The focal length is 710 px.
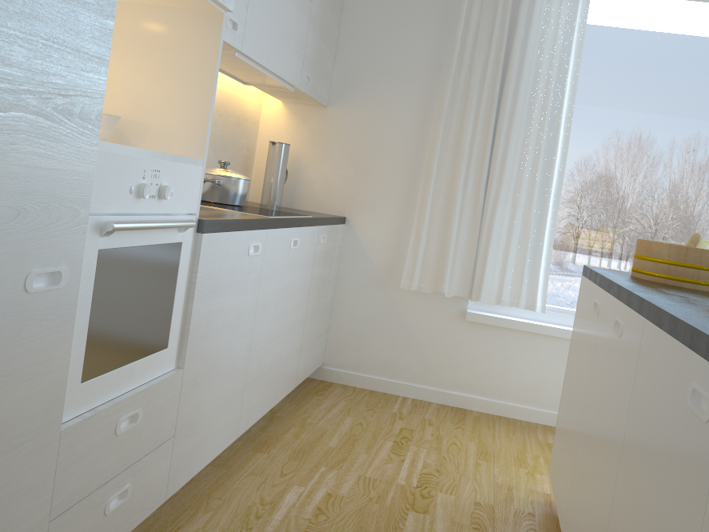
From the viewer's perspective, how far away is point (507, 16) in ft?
12.2

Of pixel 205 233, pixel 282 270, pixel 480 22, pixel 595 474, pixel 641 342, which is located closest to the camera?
pixel 641 342

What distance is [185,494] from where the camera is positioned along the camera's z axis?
2441mm

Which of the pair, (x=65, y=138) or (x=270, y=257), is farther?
(x=270, y=257)

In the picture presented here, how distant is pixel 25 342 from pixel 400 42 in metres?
3.03

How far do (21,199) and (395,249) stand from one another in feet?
9.33

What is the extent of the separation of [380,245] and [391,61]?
3.39 feet

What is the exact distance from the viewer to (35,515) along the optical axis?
1.49 meters

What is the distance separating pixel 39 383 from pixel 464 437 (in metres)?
2.44

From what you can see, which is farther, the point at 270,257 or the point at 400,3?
the point at 400,3

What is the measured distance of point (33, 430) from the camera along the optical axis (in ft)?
4.69

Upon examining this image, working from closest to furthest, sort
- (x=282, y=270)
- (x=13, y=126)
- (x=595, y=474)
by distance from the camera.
(x=13, y=126) < (x=595, y=474) < (x=282, y=270)

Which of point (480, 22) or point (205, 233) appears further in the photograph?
point (480, 22)

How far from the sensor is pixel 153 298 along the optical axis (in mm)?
1885

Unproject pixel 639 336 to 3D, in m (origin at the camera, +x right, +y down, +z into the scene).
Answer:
(0.68, 0.17, 1.67)

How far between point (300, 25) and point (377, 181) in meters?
1.04

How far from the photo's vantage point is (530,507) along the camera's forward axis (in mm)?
2753

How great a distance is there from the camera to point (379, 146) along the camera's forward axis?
3960mm

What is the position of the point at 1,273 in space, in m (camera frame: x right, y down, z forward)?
(-0.61, 0.01, 1.25)

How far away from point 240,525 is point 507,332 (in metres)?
2.06

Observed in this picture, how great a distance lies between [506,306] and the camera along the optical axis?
3765mm

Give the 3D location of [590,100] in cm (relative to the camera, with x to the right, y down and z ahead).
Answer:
(129, -91, 381)

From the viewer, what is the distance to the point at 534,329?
382 cm
